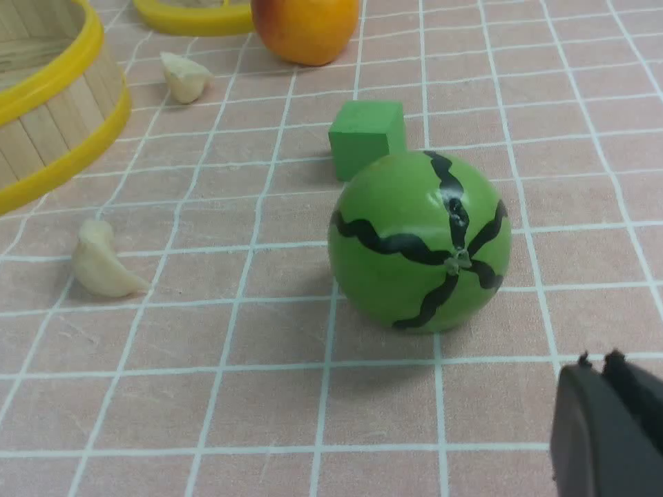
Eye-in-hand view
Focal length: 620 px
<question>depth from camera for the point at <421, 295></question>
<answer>It's 236 mm away.</answer>
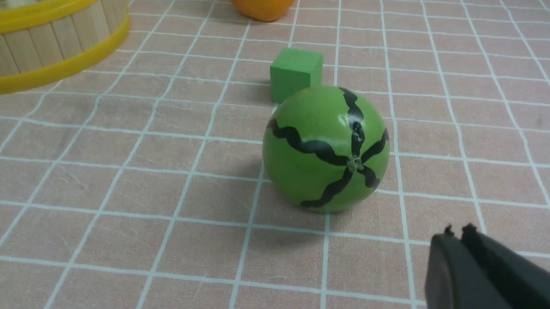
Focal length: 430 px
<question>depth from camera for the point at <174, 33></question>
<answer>It's 474 mm away.</answer>
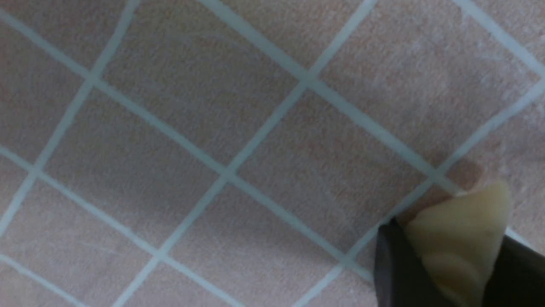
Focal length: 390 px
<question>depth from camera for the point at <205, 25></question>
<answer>It's 117 mm away.</answer>
